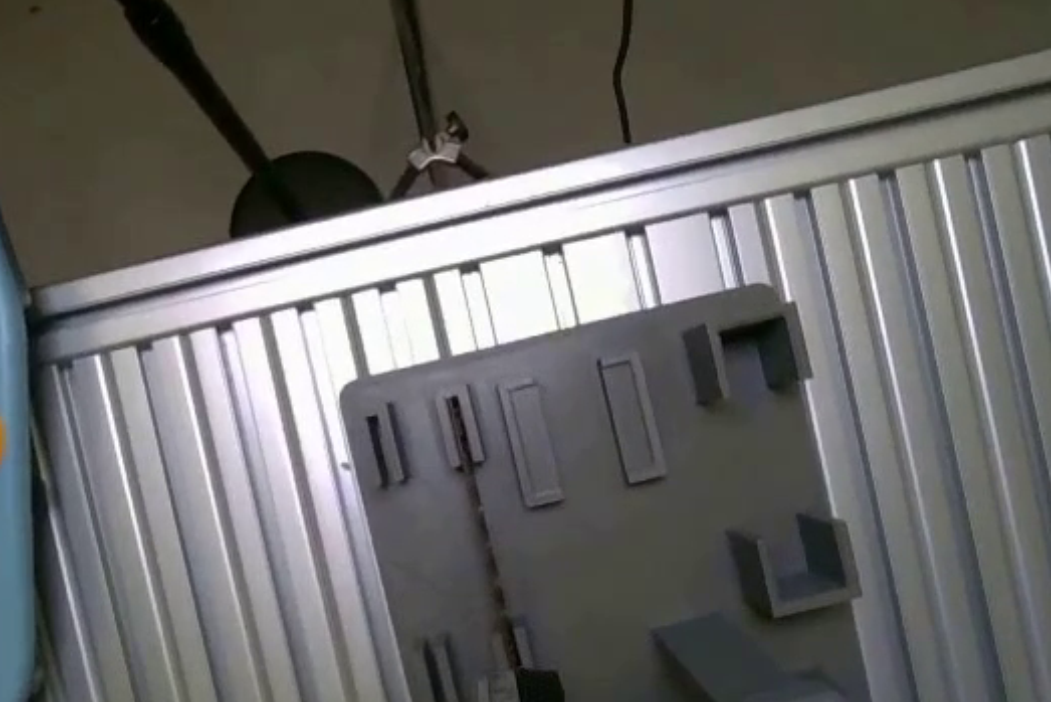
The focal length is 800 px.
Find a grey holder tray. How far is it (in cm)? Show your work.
Location: (646, 459)
Edges: (396, 628), (843, 525)
Apparent size = sqrt((843 - 396)^2 + (628 - 525)^2) = 459 px
Physical size ≈ 19.9 cm
Depth = focal length * physical size / apparent size = 800 * 19.9 / 459 = 34.7 cm
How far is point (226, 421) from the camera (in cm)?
37.7
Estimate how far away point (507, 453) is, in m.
0.36
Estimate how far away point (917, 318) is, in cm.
36.9
